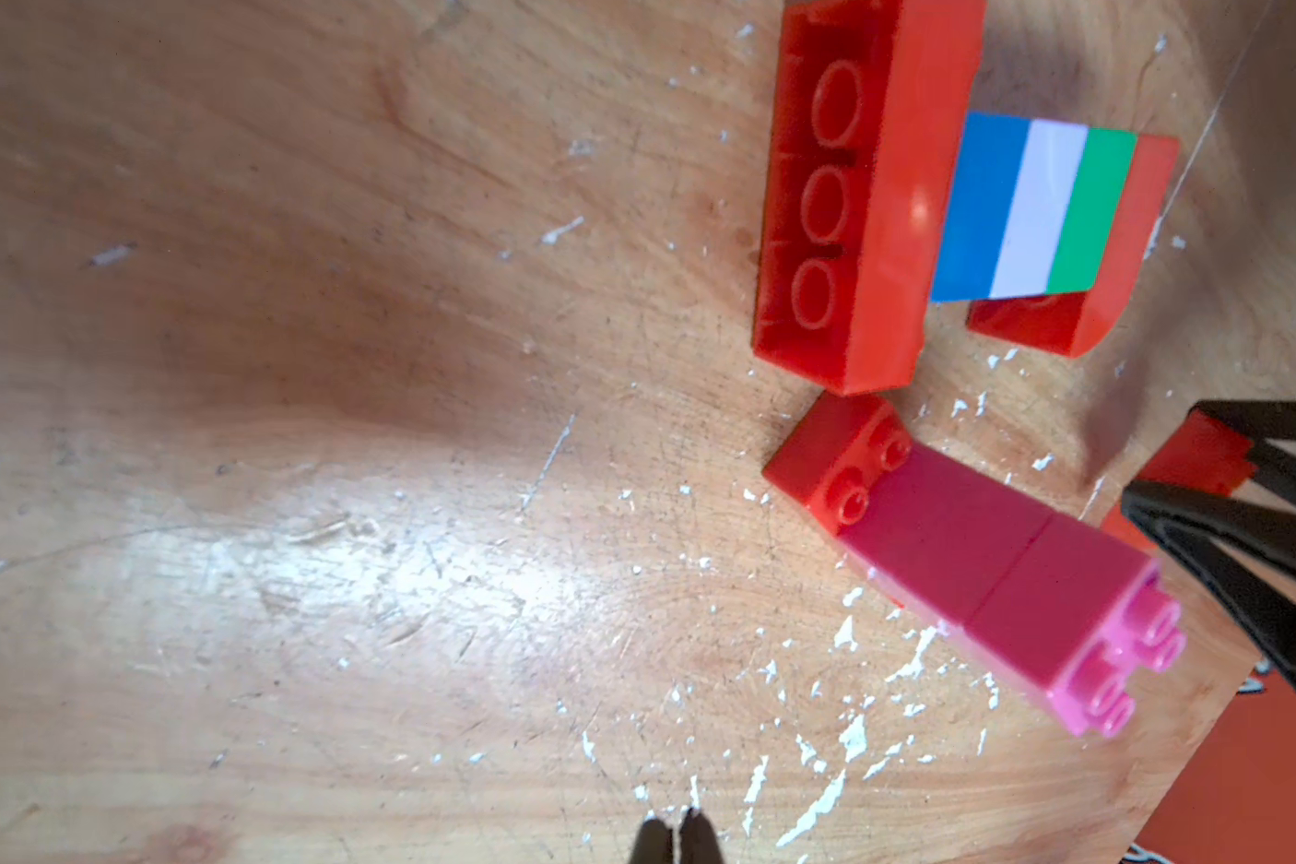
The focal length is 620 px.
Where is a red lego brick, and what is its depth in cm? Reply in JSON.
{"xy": [881, 50], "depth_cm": 10.1}
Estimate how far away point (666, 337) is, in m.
0.132
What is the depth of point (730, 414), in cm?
15.0
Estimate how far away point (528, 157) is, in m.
0.105
